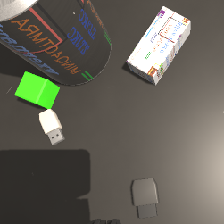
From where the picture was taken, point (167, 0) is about 0.25 metres away.
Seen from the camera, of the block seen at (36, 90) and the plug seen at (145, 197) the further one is the block.
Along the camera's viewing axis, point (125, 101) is 0.24 metres out.
